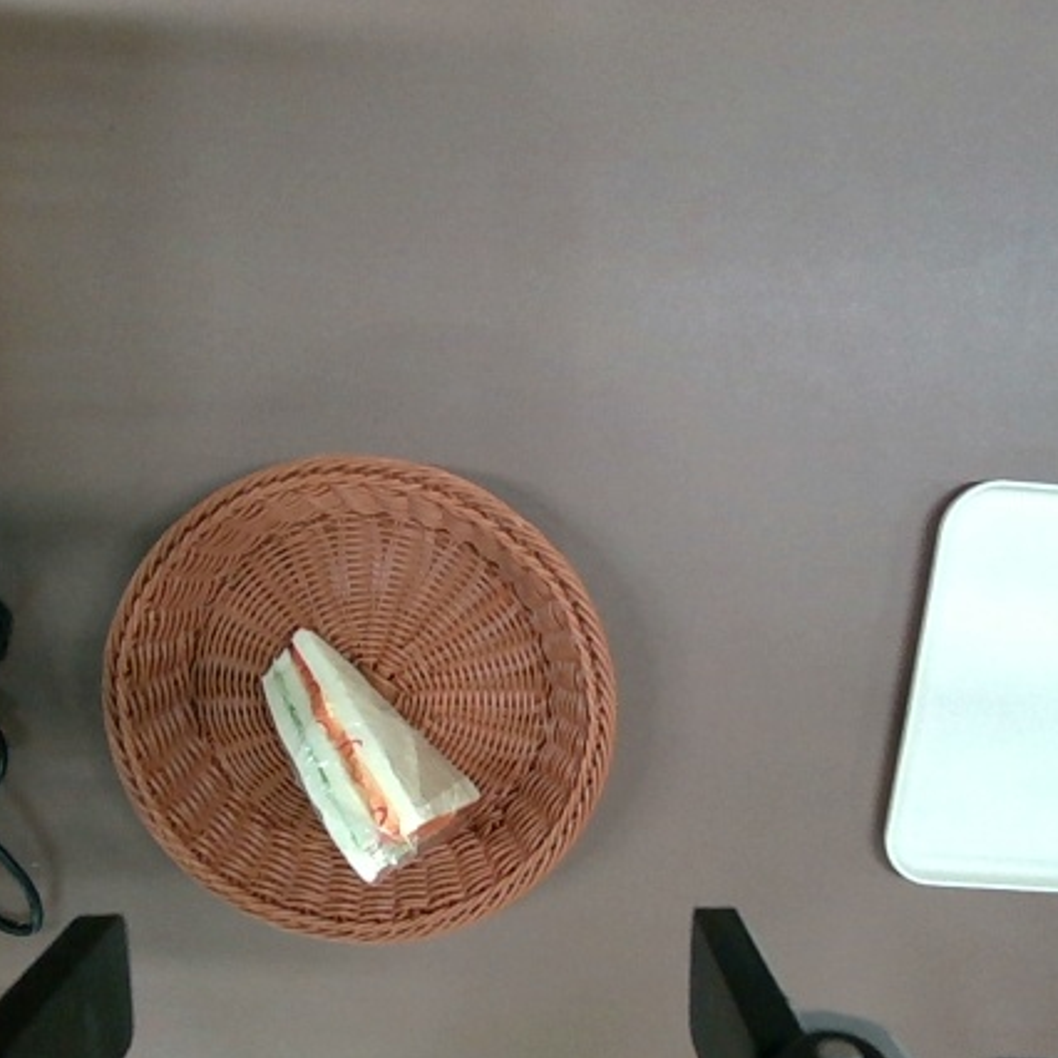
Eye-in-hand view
Is it a mistake to try to cover the reddish-brown basket at <398, 560> with a cloth cut exactly to the outline of the plastic-wrapped sandwich?
yes
Would recording the width of the plastic-wrapped sandwich in place of the width of the reddish-brown basket at <398, 560> underestimate or overestimate the true width of the reddish-brown basket at <398, 560>?
underestimate
